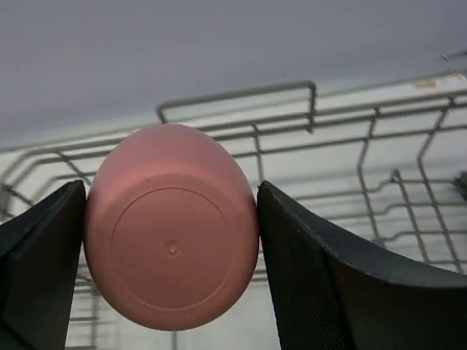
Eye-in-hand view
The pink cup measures 53 mm across.
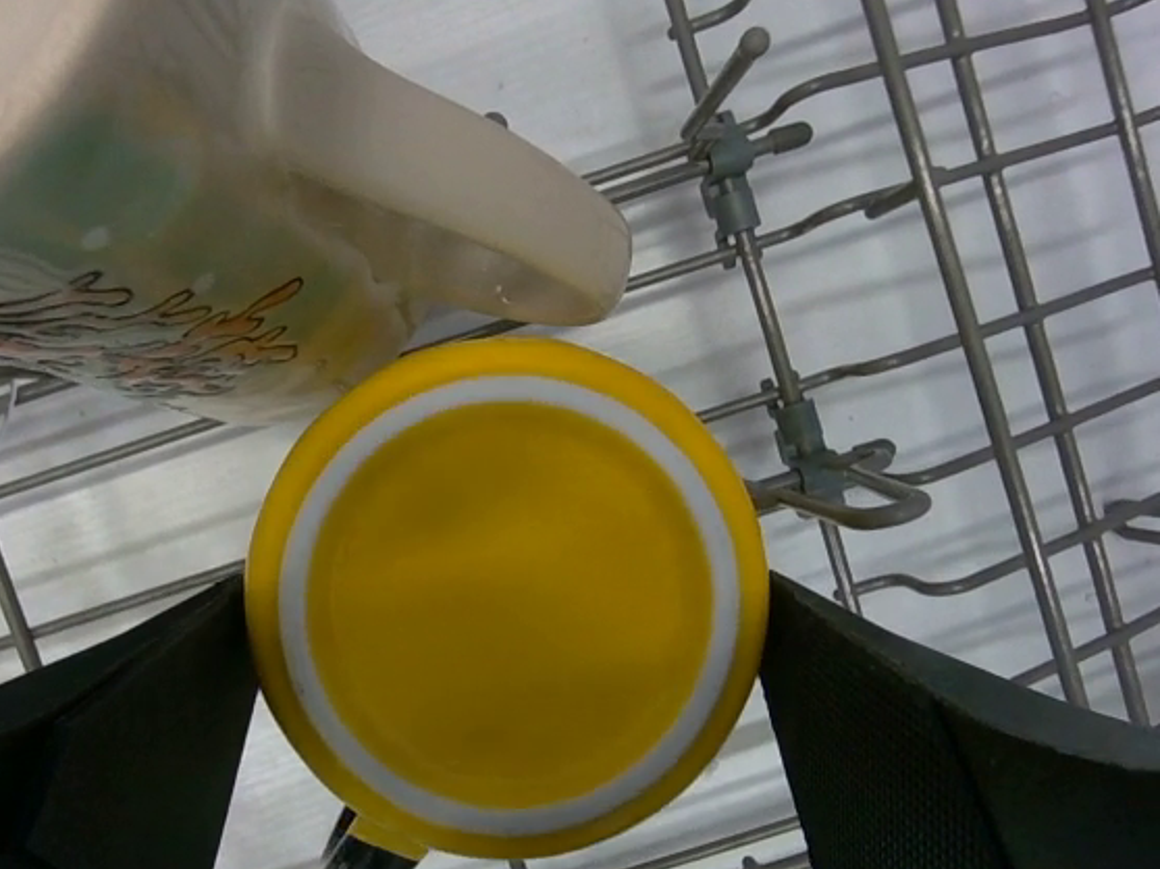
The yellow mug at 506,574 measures 78 mm across.
